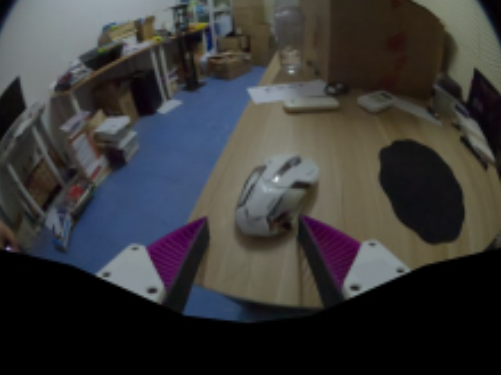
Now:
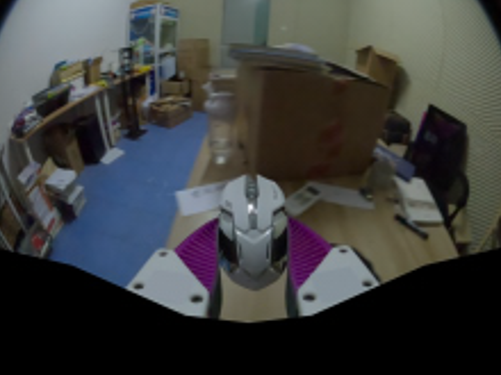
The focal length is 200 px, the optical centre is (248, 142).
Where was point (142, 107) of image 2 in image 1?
[200, 62]
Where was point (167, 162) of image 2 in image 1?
[227, 109]
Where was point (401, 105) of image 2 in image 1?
[452, 70]
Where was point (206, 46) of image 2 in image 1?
[261, 4]
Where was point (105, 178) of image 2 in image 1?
[161, 126]
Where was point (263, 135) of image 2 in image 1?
[335, 32]
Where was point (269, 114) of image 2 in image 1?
[340, 13]
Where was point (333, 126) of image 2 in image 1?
[397, 35]
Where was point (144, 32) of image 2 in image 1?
out of view
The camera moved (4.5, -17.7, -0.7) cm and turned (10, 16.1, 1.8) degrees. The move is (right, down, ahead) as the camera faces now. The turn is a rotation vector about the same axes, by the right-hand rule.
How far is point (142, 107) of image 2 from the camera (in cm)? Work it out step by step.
Match in image 1: (200, 62)
Lens distortion: too large to triangulate
Depth by eye ≈ 262.7 cm
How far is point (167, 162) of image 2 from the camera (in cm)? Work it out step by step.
Match in image 1: (227, 109)
Lens distortion: too large to triangulate
Depth by eye ≈ 187.5 cm
